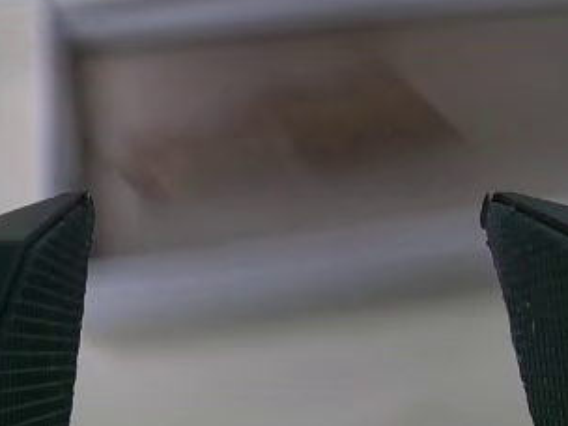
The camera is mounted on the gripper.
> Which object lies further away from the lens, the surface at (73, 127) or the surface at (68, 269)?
surface at (73, 127)
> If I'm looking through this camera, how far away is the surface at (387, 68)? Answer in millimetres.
222
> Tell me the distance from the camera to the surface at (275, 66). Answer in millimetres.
221
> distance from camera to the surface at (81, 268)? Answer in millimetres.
94
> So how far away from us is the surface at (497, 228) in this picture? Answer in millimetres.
102
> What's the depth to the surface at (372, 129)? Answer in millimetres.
208
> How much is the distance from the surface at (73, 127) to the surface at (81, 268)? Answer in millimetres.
117
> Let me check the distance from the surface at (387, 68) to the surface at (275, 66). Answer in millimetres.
34
